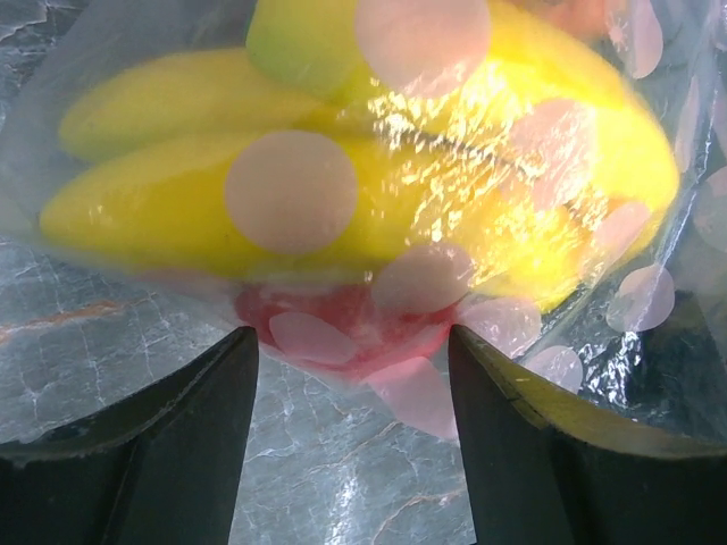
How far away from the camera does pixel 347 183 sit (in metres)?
0.12

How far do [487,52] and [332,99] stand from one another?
0.123 feet

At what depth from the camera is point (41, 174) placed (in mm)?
152

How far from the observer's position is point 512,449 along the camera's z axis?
0.09 metres

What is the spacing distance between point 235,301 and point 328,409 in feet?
0.38

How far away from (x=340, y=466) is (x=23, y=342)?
15.5cm

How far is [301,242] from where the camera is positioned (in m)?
0.12

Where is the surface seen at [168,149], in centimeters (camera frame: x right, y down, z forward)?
(-4.7, -3.0, 11.8)

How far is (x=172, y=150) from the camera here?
118mm

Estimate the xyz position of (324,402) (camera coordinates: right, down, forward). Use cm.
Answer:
(-1.9, 6.2, 23.5)

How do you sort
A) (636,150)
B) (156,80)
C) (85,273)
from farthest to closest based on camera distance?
(85,273) → (636,150) → (156,80)

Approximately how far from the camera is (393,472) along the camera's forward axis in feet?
0.89

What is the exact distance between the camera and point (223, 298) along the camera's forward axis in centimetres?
13.7

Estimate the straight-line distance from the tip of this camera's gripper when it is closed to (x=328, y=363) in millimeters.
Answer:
11

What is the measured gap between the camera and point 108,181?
0.388ft

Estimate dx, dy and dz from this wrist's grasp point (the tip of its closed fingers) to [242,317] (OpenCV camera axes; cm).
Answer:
(-3.3, -0.6, -0.2)

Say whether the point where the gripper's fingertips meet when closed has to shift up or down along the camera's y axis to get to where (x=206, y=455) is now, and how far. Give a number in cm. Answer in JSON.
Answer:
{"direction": "down", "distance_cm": 1.7}

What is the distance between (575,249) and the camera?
0.485ft

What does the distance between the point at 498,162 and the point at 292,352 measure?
0.08 metres

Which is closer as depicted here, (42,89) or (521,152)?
(521,152)

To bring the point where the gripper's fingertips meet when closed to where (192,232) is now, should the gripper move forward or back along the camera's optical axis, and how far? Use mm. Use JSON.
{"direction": "back", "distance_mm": 31}

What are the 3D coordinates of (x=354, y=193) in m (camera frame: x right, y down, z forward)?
(-0.002, -0.019, 0.118)

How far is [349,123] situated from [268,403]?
144 mm

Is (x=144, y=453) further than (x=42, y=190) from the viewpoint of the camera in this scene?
No

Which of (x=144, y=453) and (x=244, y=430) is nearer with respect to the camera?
(x=144, y=453)

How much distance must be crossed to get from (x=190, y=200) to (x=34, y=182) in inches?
2.84

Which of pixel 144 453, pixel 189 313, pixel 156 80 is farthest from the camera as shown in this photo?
pixel 189 313
